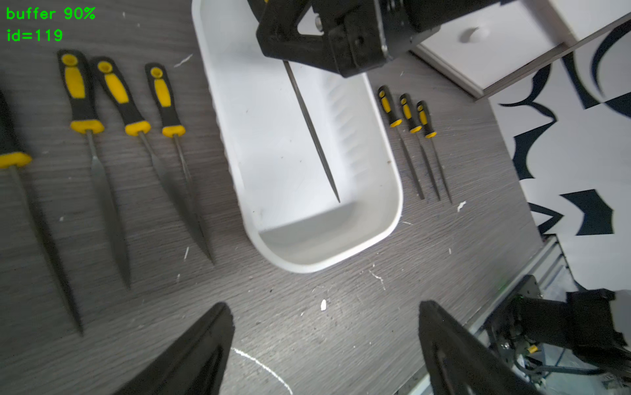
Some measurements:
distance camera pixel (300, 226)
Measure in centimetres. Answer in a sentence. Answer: Pixel (300, 226) sits about 23.4 centimetres away.
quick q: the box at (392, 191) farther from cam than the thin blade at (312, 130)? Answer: nope
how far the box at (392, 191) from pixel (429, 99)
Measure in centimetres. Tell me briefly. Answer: Straight line: 29.2 centimetres.
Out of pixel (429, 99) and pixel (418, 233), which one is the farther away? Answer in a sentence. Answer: I'd go with pixel (429, 99).
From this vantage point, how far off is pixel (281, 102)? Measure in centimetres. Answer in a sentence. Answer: I'd estimate 25.8 centimetres.
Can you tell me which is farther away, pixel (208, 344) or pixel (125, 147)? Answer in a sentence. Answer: Pixel (125, 147) sits farther back.
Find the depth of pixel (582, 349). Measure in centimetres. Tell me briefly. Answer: Approximately 30.4 centimetres.
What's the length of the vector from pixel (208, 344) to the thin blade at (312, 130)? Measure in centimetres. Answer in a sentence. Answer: The distance is about 22.9 centimetres.
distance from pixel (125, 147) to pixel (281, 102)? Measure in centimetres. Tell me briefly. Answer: ~15.1 centimetres
